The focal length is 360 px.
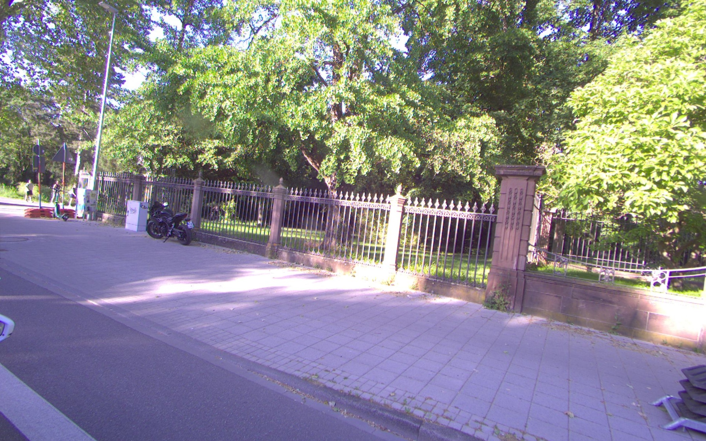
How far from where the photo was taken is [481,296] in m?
7.37

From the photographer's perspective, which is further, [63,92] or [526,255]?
[63,92]

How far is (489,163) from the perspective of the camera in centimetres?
1295

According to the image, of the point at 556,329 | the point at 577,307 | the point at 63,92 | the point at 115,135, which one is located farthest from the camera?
the point at 63,92

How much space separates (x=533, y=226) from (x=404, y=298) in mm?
2929

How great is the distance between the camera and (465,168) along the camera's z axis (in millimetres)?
9658

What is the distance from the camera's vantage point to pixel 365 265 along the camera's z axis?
346 inches

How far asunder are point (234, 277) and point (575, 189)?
255 inches

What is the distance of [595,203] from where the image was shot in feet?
17.4

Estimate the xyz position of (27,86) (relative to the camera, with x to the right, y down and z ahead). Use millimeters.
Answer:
(-15922, -6752, 17651)

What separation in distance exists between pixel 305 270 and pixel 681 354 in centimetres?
718

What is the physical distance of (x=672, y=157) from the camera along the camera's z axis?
4.71m

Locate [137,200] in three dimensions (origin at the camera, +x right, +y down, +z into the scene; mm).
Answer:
(-8400, -1108, 14025)

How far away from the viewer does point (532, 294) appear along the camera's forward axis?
6.86 meters

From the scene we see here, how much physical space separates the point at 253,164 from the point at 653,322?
84.9 ft

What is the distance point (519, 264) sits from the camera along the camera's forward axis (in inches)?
274

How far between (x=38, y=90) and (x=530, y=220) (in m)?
22.9

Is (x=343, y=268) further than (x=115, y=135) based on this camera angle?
No

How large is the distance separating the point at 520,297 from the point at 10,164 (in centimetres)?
9315

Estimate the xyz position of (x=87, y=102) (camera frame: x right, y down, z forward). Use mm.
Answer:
(-15394, -7097, 20921)

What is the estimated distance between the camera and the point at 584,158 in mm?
6007

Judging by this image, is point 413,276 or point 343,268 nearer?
point 413,276

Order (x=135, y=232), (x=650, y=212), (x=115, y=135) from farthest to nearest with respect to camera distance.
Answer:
(x=115, y=135) > (x=135, y=232) > (x=650, y=212)
